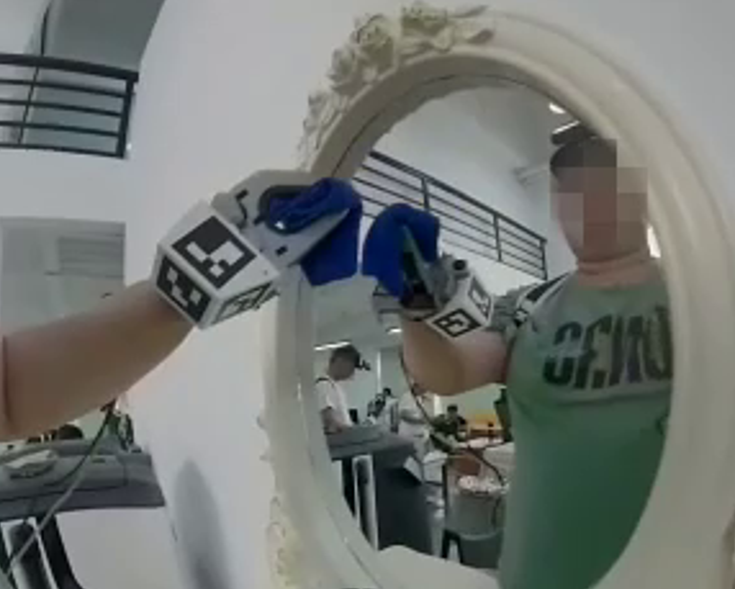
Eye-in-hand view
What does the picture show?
A person with a marker-covered gripper on their arm holds a blue cloth up to an ornate white-framed oval mirror, which reflects them and the room behind.
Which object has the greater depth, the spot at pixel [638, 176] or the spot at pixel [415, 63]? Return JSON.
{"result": "spot at pixel [415, 63]"}
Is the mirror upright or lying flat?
Upright
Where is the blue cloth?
In the gripper, by the mirror
